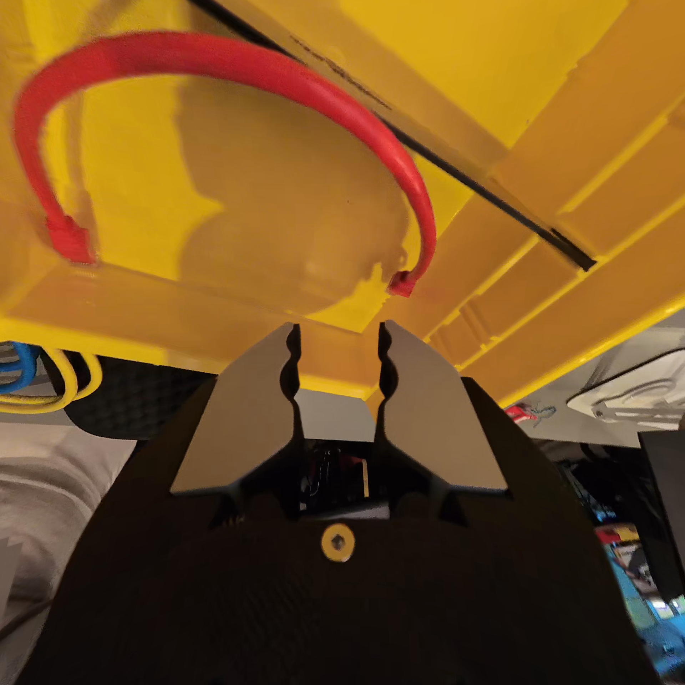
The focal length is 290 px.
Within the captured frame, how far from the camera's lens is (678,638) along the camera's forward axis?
3.677 m

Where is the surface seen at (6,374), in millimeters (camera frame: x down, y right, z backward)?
(25, -255, -219)

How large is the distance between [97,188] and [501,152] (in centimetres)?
19.0

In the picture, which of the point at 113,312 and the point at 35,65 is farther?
the point at 113,312

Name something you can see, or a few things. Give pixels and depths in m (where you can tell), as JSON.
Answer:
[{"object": "yellow bin", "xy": [259, 207], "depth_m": 0.147}, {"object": "red ethernet cord", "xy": [229, 55]}, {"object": "black divider", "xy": [476, 184], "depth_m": 0.103}]

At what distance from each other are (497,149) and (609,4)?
0.052m

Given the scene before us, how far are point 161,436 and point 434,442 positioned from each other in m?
0.070

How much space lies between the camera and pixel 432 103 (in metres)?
0.122

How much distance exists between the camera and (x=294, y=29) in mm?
101

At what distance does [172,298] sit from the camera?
0.168 meters

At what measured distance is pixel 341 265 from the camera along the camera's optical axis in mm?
181

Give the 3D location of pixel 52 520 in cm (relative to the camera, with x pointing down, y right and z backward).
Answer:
(22.1, -36.0, -35.6)

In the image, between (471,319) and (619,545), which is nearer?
(471,319)

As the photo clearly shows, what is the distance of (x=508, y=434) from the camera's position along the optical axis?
0.244 feet

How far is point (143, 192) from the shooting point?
0.442 feet

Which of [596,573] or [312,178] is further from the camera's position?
[312,178]

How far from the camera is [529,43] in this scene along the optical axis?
0.367 feet

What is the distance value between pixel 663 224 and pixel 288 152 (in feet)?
0.464
